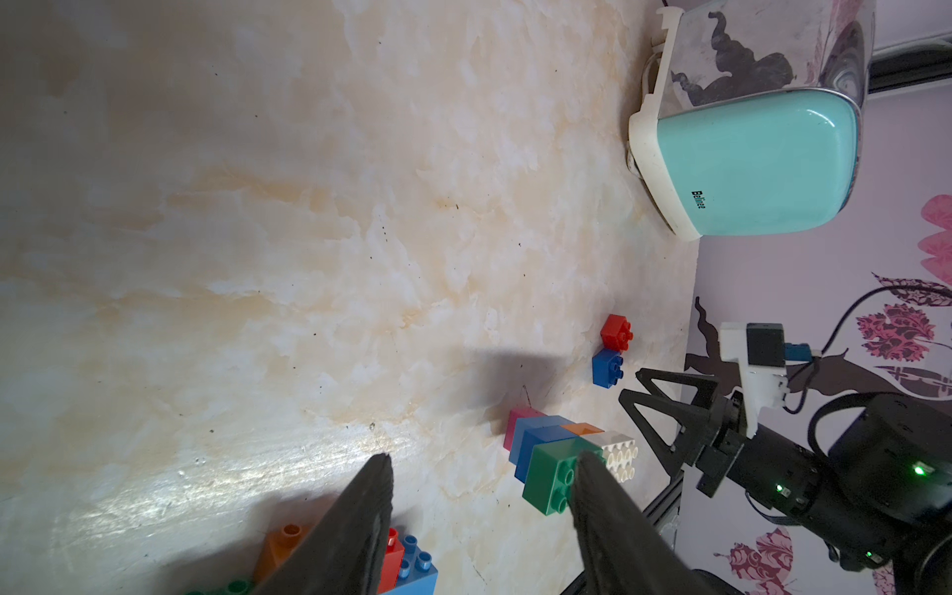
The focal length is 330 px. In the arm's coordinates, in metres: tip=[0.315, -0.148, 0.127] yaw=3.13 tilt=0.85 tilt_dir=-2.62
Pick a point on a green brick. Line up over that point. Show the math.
Green brick: at (550, 476)
Where the gripper would land: (329, 376)
Gap right in the image ~ 0.101 m
Gap up in the image ~ -0.065 m
Image right, in the arm's axes = (cos(yaw), sin(yaw)) = (cos(3.13), sin(3.13)) = (-1.000, 0.012)
Image up, in the arm's axes = (-sin(yaw), cos(yaw)) = (-0.012, -1.000)
Move = gap right * image right + gap up * image up = 0.101 * (-1.000, 0.012) + (-0.065) * (-0.012, -1.000) = (-0.100, 0.066) m
Target = tip + move = (0.315, -0.148) + (-0.100, 0.066) = (0.215, -0.082) m
Length of the move = sqrt((-0.100)**2 + 0.066**2) = 0.120 m
Lined up before the move (within 0.02 m)? 0.120 >= 0.02, so no
